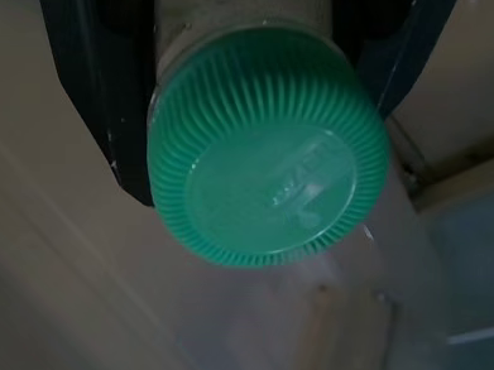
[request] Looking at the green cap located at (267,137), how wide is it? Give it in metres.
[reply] 0.031
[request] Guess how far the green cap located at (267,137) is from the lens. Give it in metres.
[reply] 0.062
